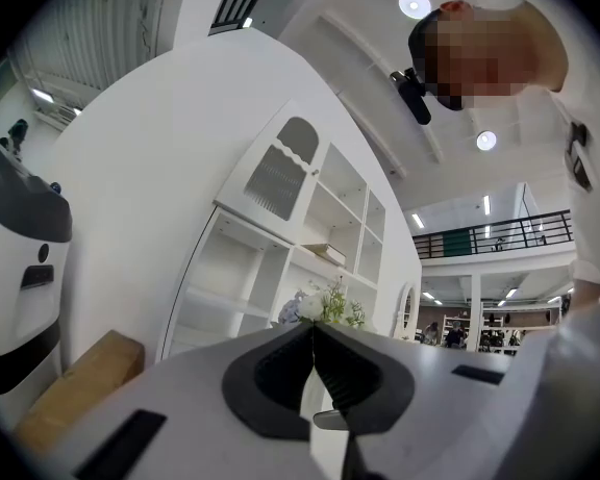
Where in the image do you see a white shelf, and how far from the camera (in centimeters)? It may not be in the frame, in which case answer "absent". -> (285,251), 56.6 cm
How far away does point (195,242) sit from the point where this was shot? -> 38.5 cm.
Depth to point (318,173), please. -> 67.5 cm.
